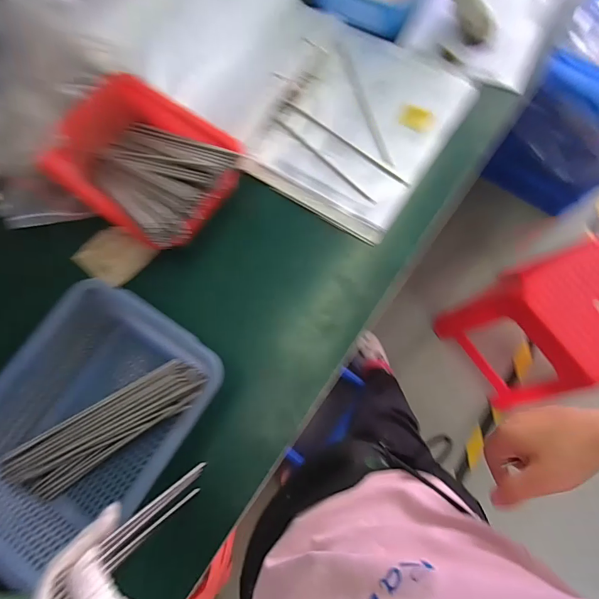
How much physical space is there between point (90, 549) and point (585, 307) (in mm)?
953

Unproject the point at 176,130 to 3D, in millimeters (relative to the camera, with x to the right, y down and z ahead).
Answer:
(-179, -245, 546)

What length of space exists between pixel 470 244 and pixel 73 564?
1344 mm

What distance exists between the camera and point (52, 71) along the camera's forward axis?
1.780 ft

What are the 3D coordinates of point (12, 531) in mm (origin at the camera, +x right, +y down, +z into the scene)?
(-327, 264, 428)

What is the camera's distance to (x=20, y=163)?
54.1 centimetres

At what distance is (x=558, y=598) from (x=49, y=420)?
1.861 feet

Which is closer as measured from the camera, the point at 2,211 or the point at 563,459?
the point at 563,459

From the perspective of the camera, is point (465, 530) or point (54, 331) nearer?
point (465, 530)

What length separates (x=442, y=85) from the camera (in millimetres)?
602

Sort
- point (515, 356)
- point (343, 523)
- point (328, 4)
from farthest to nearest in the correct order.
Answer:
point (515, 356)
point (328, 4)
point (343, 523)

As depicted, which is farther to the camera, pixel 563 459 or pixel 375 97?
pixel 375 97

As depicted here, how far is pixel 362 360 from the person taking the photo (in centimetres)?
109.5

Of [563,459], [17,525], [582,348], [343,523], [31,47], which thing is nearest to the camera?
[563,459]

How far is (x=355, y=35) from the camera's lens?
639 mm

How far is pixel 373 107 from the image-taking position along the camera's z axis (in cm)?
60.9

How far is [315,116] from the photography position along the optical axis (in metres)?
0.608

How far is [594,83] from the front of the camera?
883 mm

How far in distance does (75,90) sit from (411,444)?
71.9cm

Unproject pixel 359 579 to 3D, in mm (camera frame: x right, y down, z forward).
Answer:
(44, 205, 275)

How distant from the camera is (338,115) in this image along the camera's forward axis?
1.990ft

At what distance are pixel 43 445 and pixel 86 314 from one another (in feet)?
0.575

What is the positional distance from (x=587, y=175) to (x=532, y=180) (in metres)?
0.131
